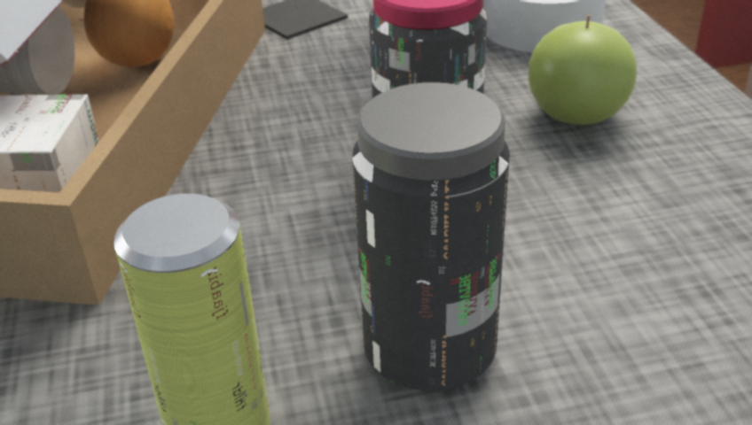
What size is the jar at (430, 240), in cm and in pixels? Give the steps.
Physical span ≈ 16.0 cm
Opposite edges: (430, 82), (430, 390)
Span in pixels = 390 - 82 = 308 px
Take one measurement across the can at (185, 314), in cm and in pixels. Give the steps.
Physical span ≈ 5.1 cm
Opposite edges: (136, 323), (252, 304)
Span in pixels = √((252 - 136)² + (323 - 304)²) = 118 px
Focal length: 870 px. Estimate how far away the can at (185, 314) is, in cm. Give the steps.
Distance from the camera = focal length × physical span / span in pixels = 870 × 5.1 / 118 = 37.6 cm
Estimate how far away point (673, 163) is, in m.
0.64
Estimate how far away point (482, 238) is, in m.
0.41
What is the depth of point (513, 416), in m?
0.45
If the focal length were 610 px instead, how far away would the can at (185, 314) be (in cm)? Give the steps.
Distance from the camera = focal length × physical span / span in pixels = 610 × 5.1 / 118 = 26.4 cm
